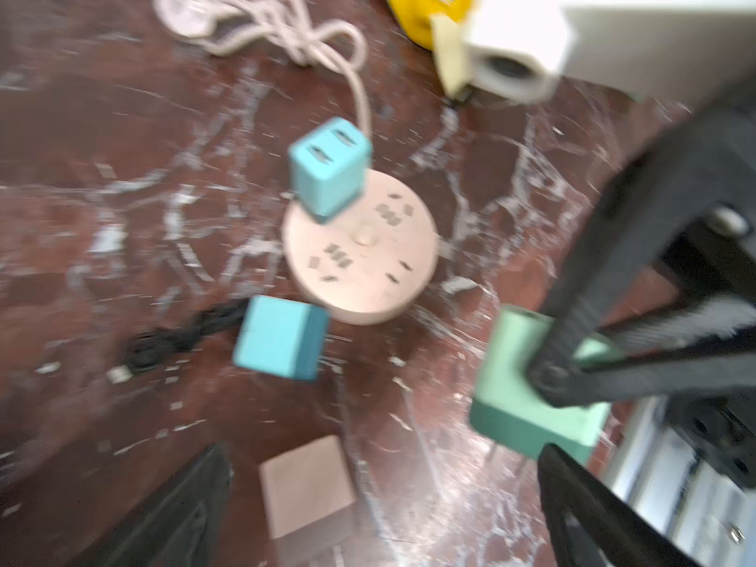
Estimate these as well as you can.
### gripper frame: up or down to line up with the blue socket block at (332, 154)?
up

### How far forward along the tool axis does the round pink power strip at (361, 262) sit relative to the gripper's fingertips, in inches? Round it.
5 inches

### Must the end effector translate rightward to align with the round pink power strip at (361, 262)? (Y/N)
N

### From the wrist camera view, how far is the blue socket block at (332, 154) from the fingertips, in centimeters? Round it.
14 centimeters

